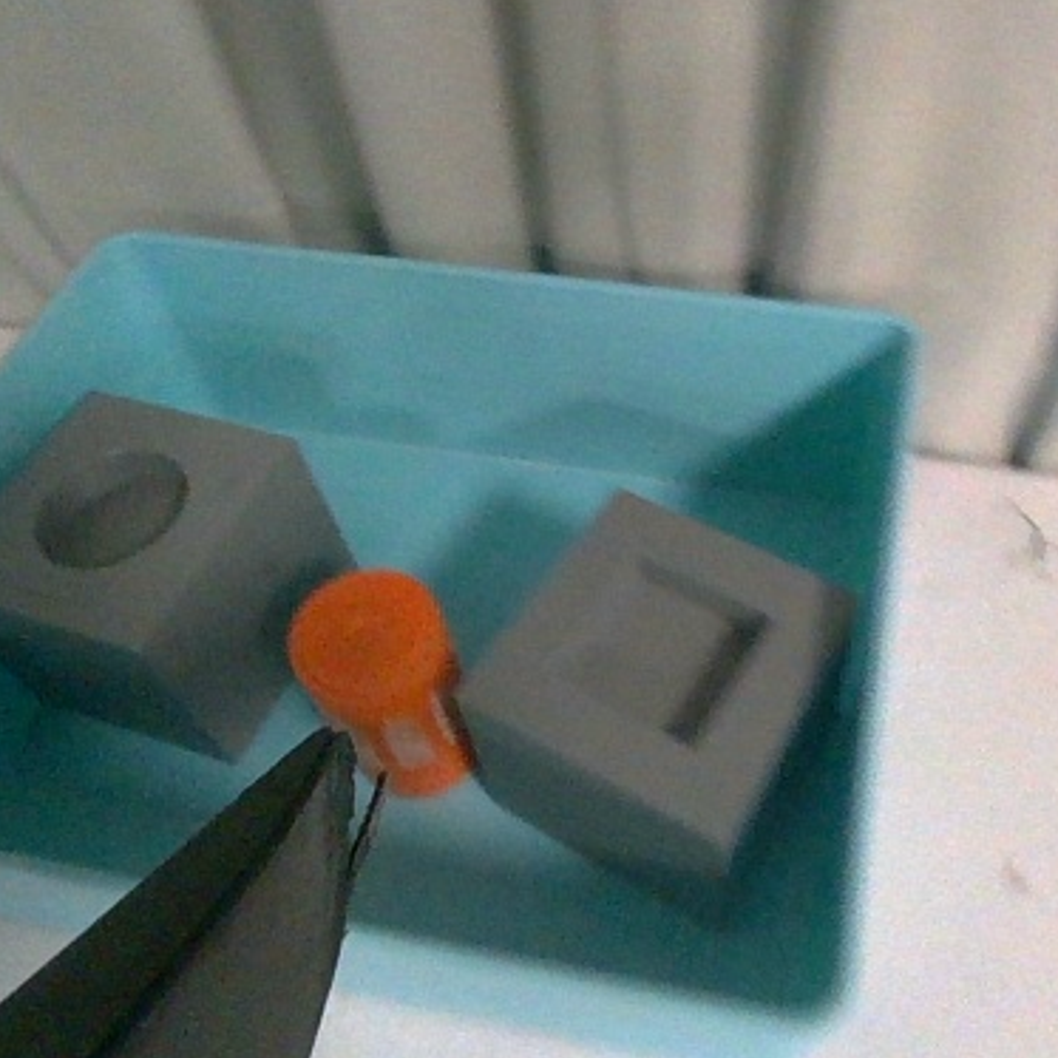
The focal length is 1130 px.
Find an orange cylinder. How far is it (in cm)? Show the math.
Location: (370, 639)
Edge pixels: (321, 707), (456, 662)
Apparent size = sqrt((456 - 321)^2 + (707 - 662)^2) = 142 px
Real size ≈ 4.2 cm
Depth = focal length * real size / apparent size = 1130 * 4.2 / 142 = 33.4 cm
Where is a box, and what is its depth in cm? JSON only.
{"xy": [463, 407], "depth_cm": 46.9}
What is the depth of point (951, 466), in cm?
48.6
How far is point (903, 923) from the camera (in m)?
0.366
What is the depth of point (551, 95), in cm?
36.5
